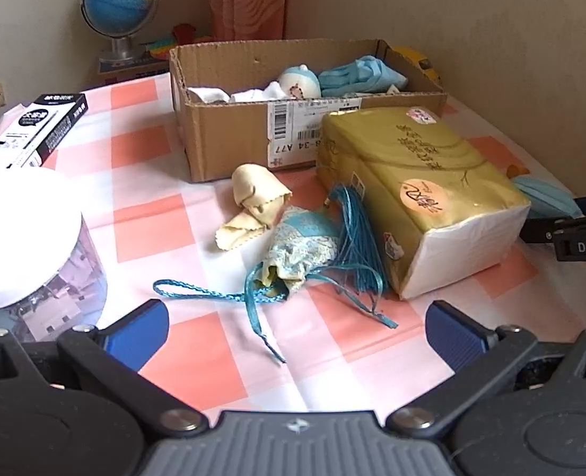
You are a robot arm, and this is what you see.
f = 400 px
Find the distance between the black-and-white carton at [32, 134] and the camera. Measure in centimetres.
31.7 centimetres.

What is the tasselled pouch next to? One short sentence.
The tasselled pouch is next to the gold box.

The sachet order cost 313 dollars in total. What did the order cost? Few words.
313 dollars

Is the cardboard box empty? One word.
No

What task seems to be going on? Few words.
Sorting small items on a table

